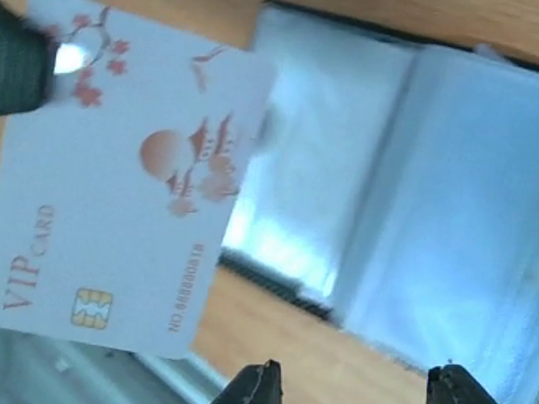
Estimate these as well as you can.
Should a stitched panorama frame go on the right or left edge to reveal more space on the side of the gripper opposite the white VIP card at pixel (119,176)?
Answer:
Right
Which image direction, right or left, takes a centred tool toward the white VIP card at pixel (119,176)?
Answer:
Left
